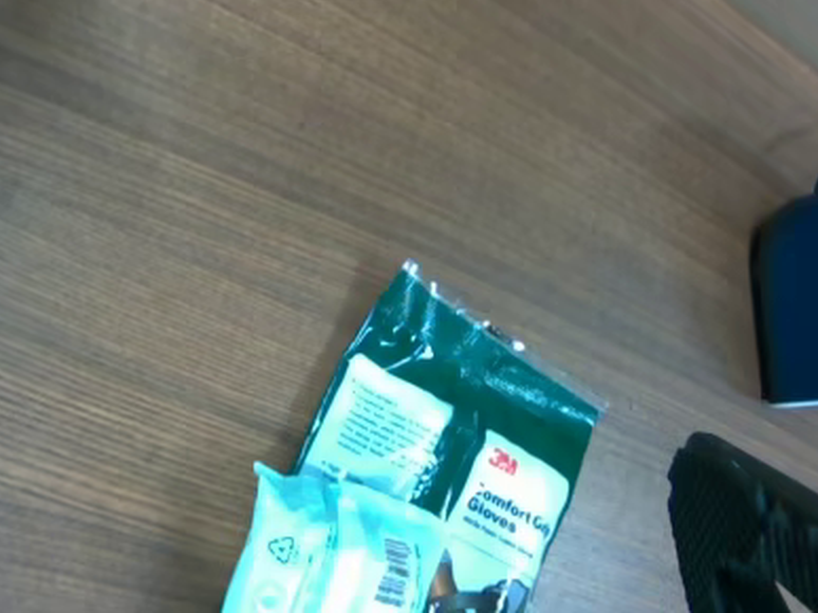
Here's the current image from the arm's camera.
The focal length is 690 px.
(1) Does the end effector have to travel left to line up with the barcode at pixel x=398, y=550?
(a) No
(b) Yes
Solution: a
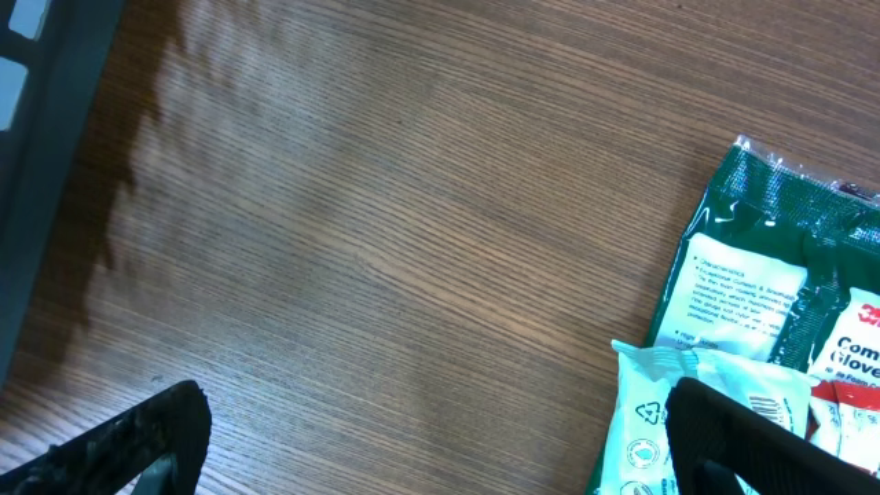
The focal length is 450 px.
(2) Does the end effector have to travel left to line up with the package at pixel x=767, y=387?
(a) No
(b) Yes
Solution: a
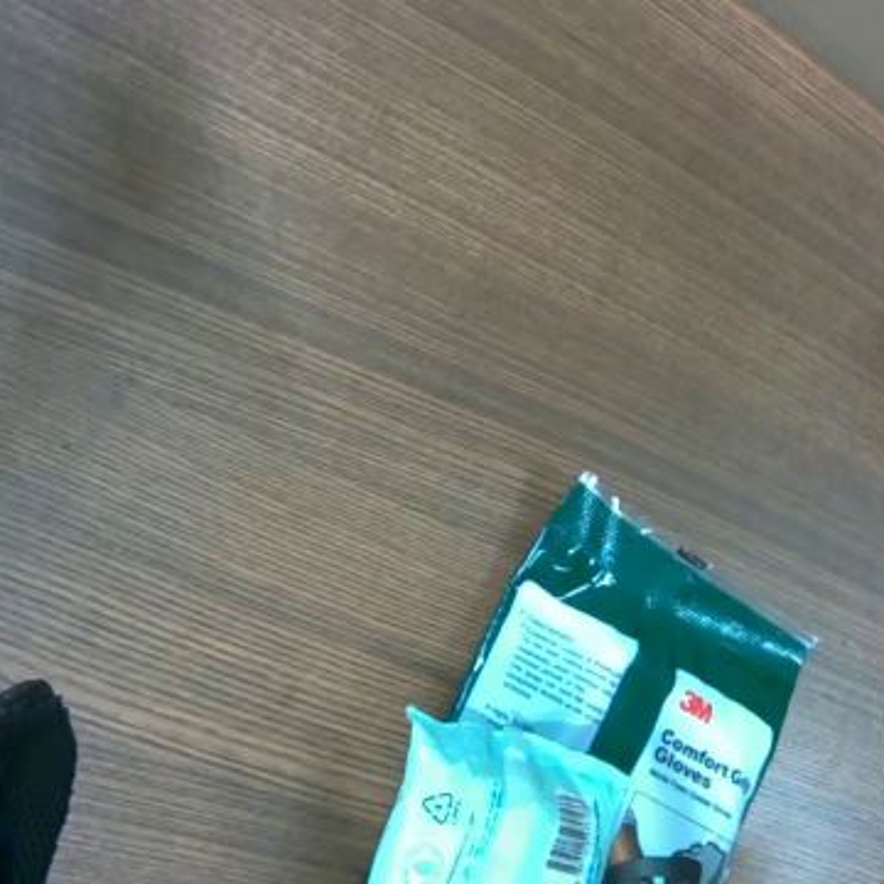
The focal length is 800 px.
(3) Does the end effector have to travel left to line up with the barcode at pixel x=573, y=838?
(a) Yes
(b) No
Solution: b
